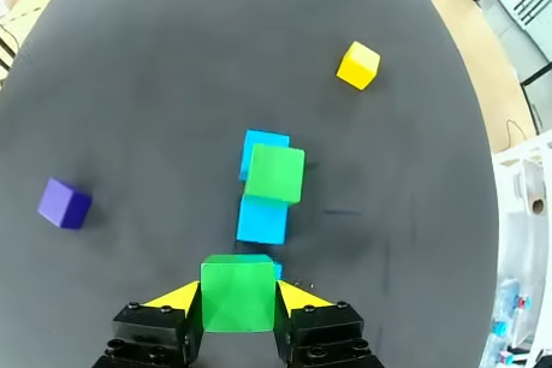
Question: Teleop here, how wide is the green cube @ 276,177 so I can set the jaws? Report lengths in millimeters. Digits only.
Answer: 29

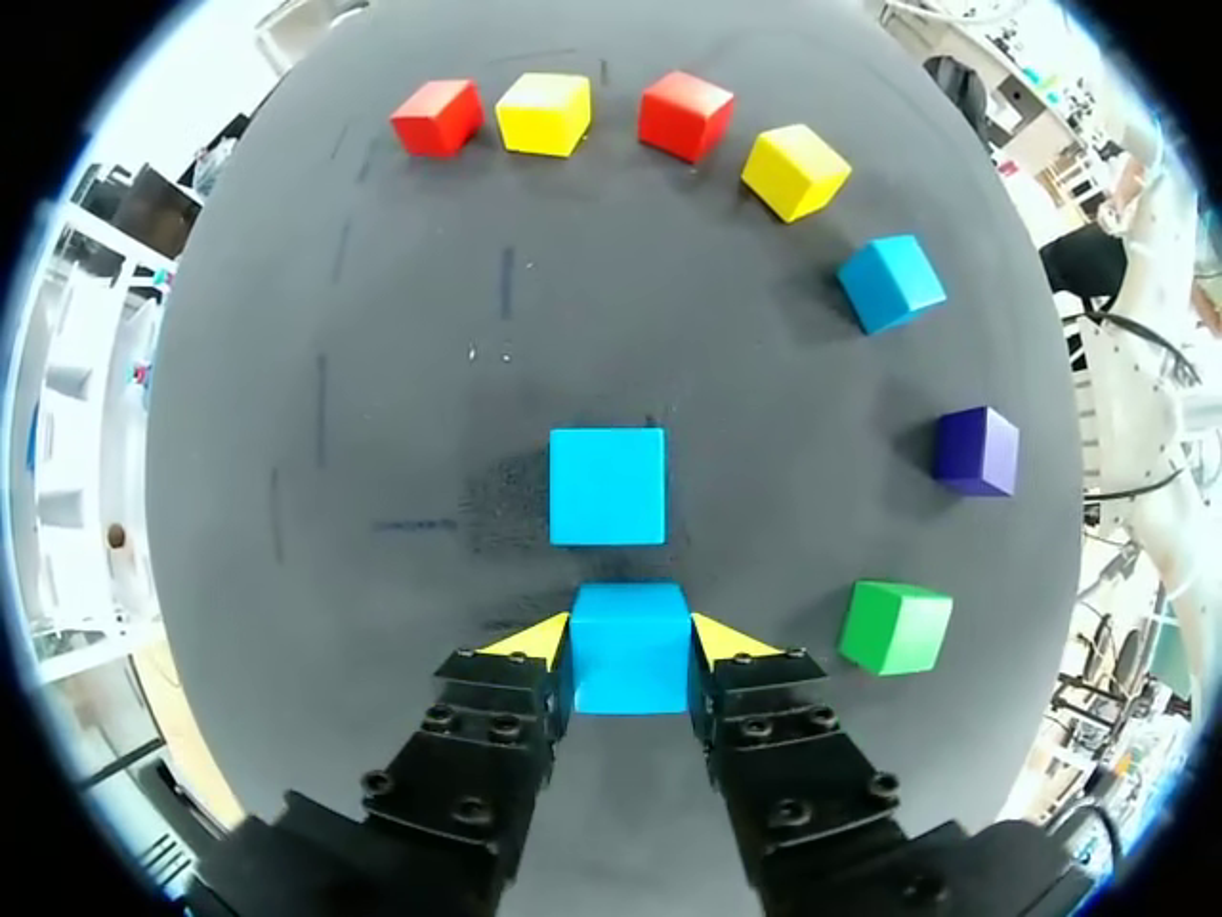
Question: Teleop here, how wide is the blue cube @ 608,472 so I can set the jaws? Report lengths in millimeters. Digits only.
Answer: 29

